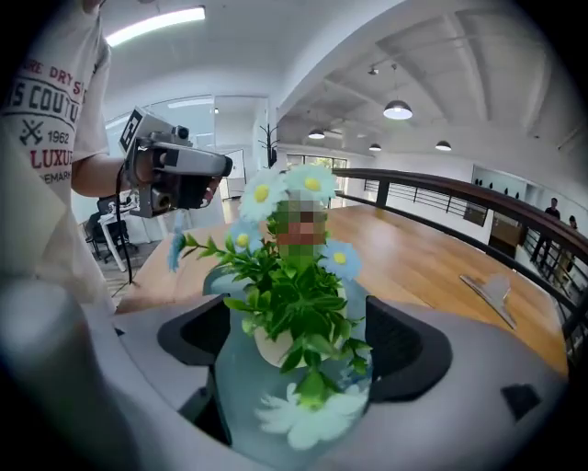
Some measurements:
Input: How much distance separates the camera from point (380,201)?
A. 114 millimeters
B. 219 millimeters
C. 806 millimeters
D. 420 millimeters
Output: C. 806 millimeters
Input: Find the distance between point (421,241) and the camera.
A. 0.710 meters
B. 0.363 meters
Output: B. 0.363 meters
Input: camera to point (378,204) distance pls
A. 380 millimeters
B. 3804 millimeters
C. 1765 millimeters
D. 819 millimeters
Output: D. 819 millimeters
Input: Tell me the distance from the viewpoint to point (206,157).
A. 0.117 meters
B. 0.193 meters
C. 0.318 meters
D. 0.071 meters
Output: A. 0.117 meters
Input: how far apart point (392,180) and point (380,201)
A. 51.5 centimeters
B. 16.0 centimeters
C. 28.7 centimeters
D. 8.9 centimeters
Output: B. 16.0 centimeters
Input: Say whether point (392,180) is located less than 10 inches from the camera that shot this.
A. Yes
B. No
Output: B. No
